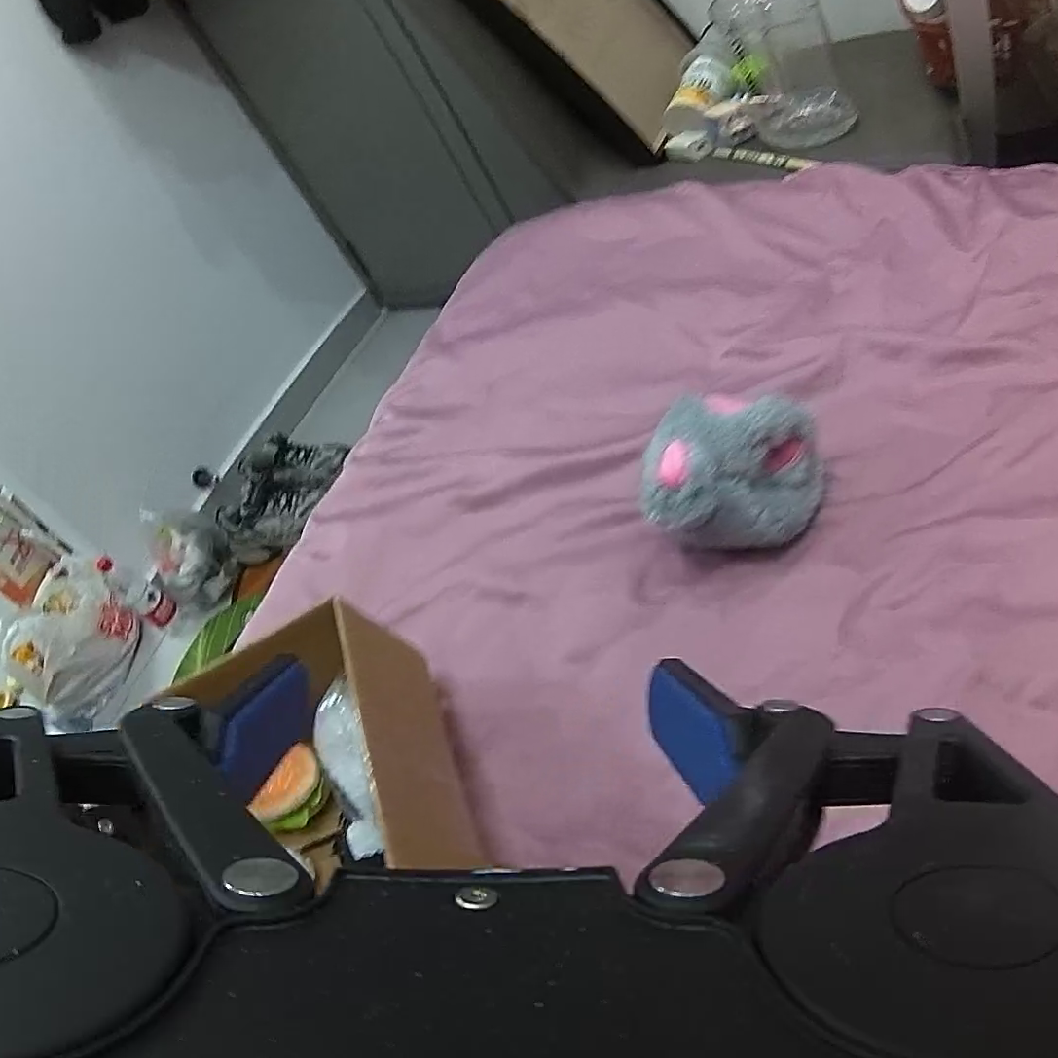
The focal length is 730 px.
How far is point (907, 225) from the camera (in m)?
0.432
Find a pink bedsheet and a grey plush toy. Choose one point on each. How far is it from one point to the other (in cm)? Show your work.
Pink bedsheet: at (1009, 353), depth ≈ 33.1 cm
Grey plush toy: at (734, 472), depth ≈ 31.9 cm
Difference in the image plane ≈ 20.2 cm
Depth difference = 33.1 − 31.9 = 1.2 cm
Straight-line distance = √(difference in the image plane² + depth difference²) = √(20.2² + 1.2²) = 20.2 cm
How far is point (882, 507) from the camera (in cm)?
32.7
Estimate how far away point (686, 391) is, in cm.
45.2
